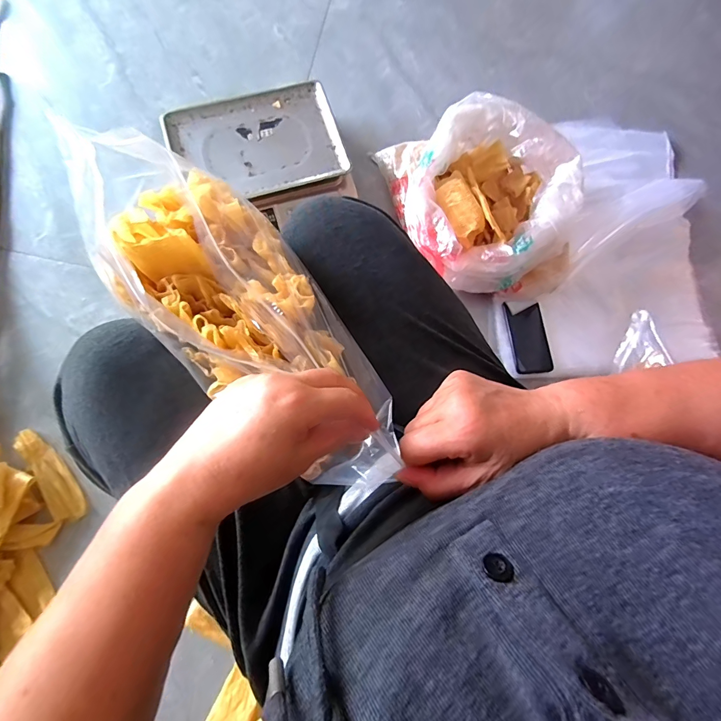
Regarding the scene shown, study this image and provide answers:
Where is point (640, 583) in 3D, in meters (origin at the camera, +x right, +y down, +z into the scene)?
(0.115, 0.091, 0.151)

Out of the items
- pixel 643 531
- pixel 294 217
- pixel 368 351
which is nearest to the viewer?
pixel 643 531

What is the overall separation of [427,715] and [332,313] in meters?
0.30

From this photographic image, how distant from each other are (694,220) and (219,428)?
3.588 feet

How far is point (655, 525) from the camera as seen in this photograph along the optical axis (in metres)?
0.16

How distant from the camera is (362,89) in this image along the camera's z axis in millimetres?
911

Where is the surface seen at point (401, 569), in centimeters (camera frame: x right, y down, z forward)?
(2.0, 10.3, 18.3)

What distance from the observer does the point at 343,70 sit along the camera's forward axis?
92.1 centimetres

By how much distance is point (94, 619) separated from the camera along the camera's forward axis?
177mm

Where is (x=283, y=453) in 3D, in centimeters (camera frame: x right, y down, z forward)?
(-4.6, 5.5, 21.8)

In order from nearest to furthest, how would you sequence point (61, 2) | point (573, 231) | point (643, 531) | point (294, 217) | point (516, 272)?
point (643, 531)
point (294, 217)
point (516, 272)
point (573, 231)
point (61, 2)

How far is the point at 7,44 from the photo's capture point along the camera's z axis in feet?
2.98

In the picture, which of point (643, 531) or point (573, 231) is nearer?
point (643, 531)

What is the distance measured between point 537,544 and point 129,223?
420 millimetres

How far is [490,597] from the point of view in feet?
0.51

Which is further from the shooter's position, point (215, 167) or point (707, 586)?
point (215, 167)

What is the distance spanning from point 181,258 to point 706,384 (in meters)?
0.45

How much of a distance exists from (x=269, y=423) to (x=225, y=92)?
1.01 m

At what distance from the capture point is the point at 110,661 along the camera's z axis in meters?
0.17

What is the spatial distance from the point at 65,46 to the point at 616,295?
1.44 metres

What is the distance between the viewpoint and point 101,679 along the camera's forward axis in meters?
0.17

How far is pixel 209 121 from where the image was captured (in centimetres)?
76.6
